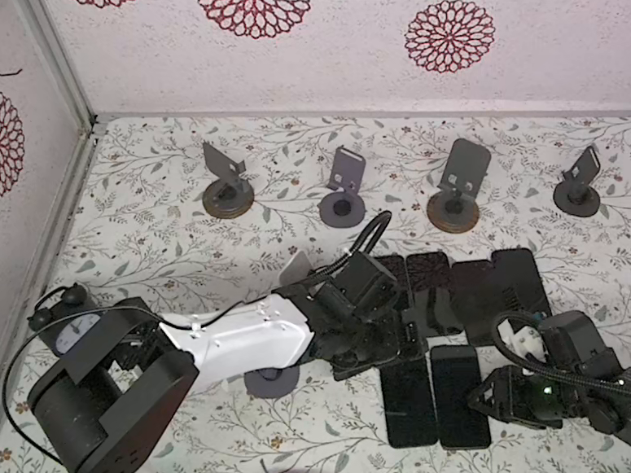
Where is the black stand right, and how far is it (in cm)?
(575, 195), 107.2 cm
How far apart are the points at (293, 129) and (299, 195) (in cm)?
17.1
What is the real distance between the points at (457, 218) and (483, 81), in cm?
32.3
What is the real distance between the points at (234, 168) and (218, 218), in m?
0.09
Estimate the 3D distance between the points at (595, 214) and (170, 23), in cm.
84.6
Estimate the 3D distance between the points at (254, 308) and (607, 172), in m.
0.81
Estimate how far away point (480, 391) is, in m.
0.83
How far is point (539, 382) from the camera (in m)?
0.76
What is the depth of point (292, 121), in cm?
123.6
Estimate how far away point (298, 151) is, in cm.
118.5
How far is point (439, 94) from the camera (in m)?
1.26
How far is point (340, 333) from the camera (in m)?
0.68
